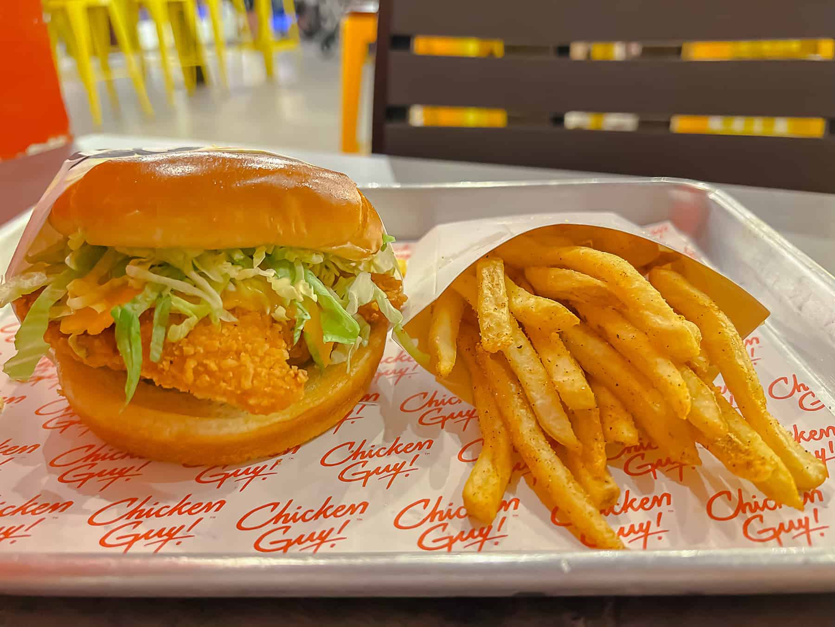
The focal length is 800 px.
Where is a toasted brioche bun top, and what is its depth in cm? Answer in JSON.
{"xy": [220, 205], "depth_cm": 26.0}
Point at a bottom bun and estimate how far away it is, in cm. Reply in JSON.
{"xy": [206, 418], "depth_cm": 26.1}
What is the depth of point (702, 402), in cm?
24.0
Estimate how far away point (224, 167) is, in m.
0.270
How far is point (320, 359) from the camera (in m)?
0.279
